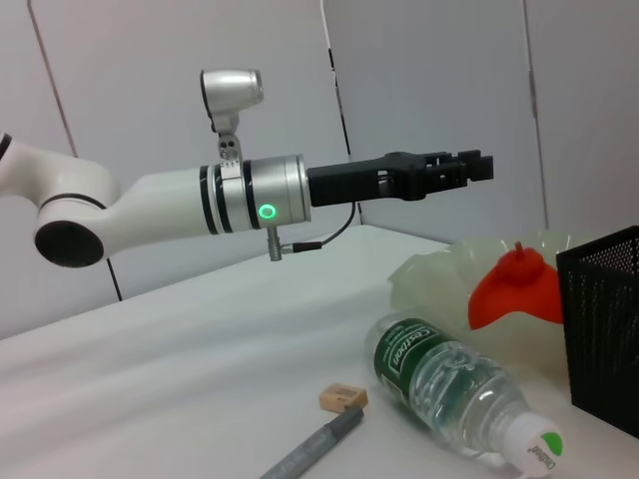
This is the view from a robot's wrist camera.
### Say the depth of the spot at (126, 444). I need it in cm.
48.5cm

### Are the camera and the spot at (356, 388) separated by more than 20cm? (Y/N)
Y

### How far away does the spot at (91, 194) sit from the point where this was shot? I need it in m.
0.485m

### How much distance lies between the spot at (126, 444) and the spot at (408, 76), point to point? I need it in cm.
55.9cm

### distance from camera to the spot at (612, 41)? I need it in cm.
52.8cm

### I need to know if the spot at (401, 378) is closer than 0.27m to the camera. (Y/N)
N

